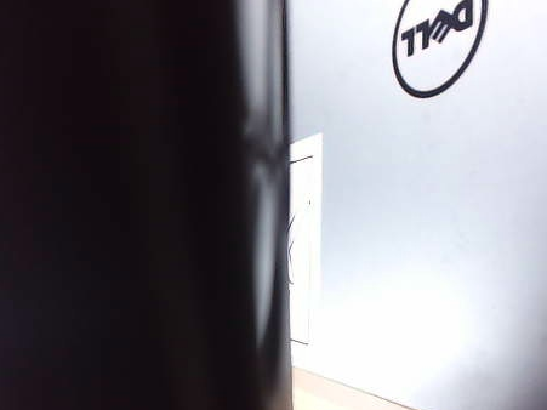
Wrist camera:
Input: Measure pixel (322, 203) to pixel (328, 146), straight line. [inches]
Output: ~0.9 in
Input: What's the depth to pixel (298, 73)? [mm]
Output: It's 240 mm away.
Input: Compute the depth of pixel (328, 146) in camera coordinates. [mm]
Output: The camera is 215 mm from pixel (328, 146).
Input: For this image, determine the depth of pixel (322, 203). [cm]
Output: Estimated at 21.6 cm.
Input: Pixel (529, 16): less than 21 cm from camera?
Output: yes
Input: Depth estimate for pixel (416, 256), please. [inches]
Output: Depth: 6.5 in.
